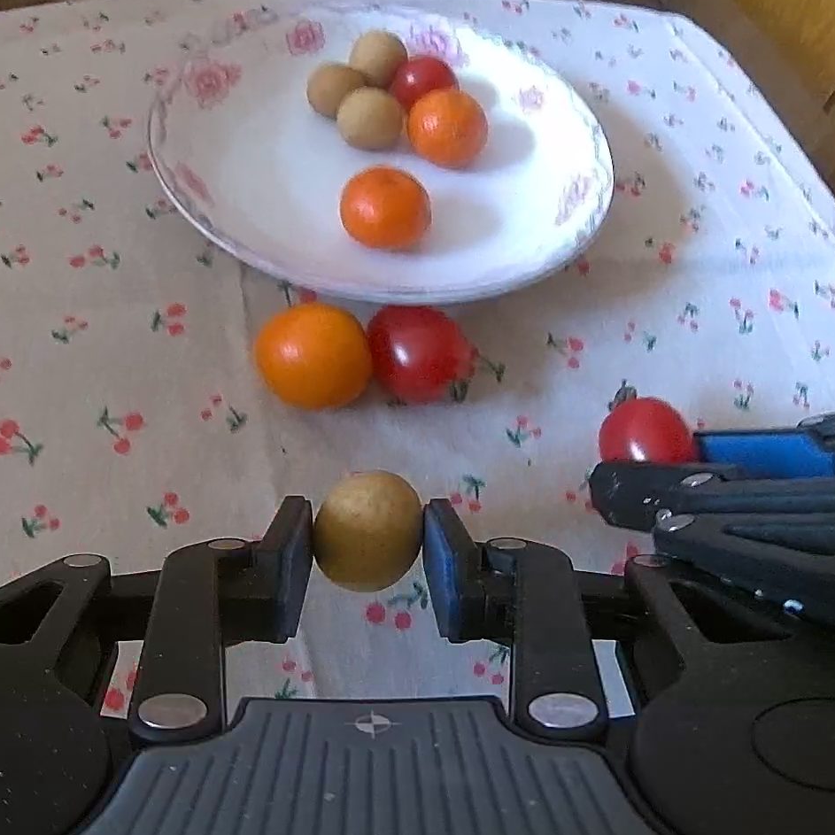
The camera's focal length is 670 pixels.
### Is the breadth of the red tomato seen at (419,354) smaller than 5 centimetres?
yes

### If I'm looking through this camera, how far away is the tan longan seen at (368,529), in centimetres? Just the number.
14.0

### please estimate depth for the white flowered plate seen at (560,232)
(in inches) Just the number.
9.3

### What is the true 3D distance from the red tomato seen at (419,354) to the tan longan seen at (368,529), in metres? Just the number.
0.074

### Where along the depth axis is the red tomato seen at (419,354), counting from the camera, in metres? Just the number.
0.202

